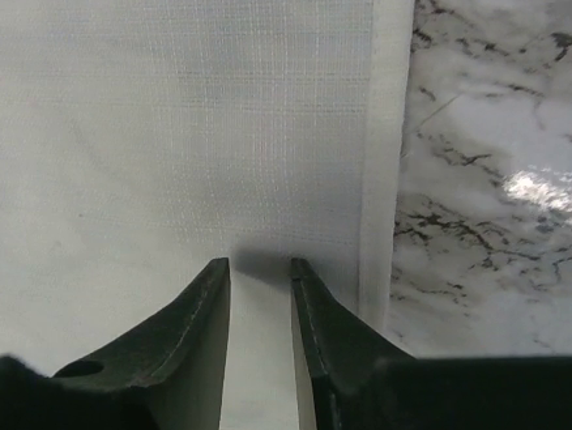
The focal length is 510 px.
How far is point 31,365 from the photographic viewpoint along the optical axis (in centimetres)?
21.2

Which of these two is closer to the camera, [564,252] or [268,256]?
[564,252]

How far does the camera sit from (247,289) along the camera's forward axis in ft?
0.529

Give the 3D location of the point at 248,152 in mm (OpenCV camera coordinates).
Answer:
(-10, -17, 139)

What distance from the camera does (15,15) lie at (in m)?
0.139

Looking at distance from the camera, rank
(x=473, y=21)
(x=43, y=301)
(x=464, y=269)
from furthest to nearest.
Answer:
(x=43, y=301), (x=464, y=269), (x=473, y=21)

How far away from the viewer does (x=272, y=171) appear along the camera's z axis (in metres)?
0.139

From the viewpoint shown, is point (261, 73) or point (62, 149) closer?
point (261, 73)

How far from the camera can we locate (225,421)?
19.5 cm

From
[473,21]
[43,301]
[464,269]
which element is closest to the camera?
[473,21]

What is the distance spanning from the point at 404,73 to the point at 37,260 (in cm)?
14.2

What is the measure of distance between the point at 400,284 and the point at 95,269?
0.336 ft

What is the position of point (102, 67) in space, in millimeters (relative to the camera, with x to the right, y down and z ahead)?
(-50, -41, 139)

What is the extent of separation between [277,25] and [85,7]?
0.053 metres

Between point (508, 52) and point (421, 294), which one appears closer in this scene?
point (508, 52)

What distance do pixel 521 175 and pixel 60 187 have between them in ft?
0.443

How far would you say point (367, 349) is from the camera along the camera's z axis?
0.083 metres

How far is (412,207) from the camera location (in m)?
0.133

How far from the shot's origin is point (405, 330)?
0.151 meters

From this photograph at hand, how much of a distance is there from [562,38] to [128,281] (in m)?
0.143

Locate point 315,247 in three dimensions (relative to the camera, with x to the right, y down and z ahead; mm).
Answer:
(8, 9, 147)

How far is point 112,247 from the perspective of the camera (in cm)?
16.9
